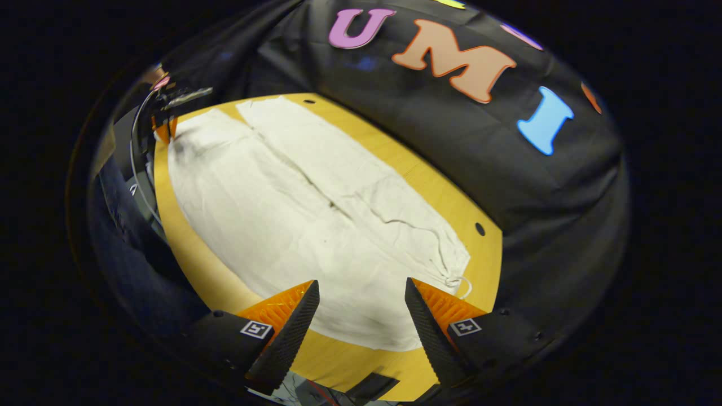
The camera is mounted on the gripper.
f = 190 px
Input: Of the spot at pixel (292, 274) and the trousers located at (349, 264), which lies nearer to the camera?
Output: The spot at pixel (292, 274)
Input: Which lies at the greater depth: the spot at pixel (276, 165) or the spot at pixel (388, 255)?
Output: The spot at pixel (276, 165)
Input: What distance is the spot at pixel (490, 281) from the camera at? Use meters.
Output: Approx. 0.335 m
Input: Tell me how far into the scene the spot at pixel (412, 248) sits, measured from the camera. Use meters.
Output: Approx. 0.306 m
Input: does the camera sit more than 0.2 m from the spot at pixel (274, 170)
Output: Yes
Input: Depth estimate for the spot at pixel (309, 251), please. Use meters.
Output: Approx. 0.248 m
